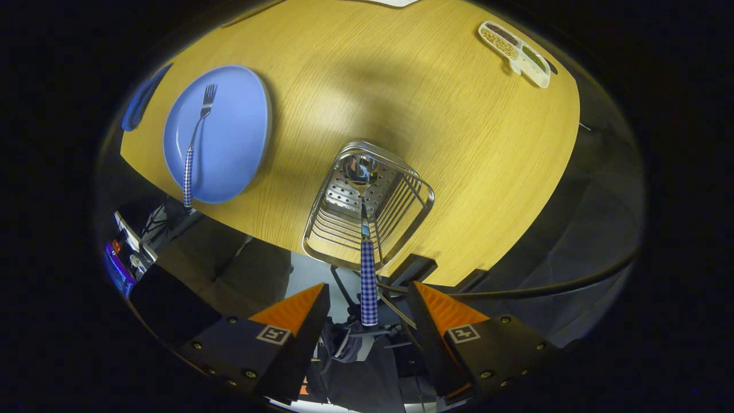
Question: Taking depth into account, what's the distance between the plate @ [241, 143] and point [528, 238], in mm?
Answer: 561 mm

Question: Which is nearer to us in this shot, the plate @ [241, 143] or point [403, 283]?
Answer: the plate @ [241, 143]

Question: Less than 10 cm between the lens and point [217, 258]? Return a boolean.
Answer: false

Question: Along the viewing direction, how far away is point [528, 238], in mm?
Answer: 313 mm

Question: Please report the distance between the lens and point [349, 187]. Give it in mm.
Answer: 221 mm

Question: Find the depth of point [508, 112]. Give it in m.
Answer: 0.163 m

